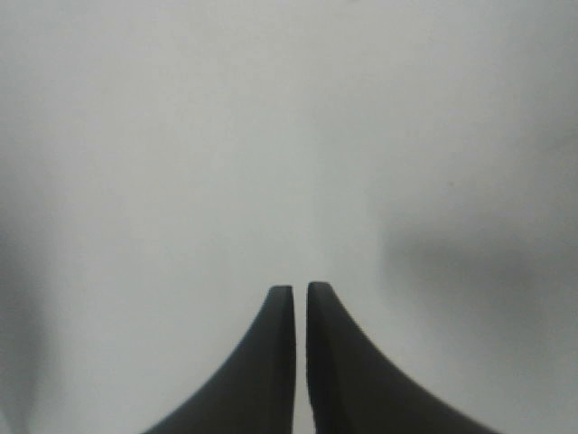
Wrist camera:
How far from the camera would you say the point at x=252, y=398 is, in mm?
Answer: Depth: 68mm.
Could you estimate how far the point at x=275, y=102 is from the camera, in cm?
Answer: The depth is 18.9cm.
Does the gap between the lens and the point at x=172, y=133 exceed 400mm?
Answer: No.
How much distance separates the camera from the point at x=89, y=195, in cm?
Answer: I'd say 22.0cm.
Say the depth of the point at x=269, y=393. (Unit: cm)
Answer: Looks like 7.0cm.
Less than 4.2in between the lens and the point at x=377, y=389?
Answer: Yes.
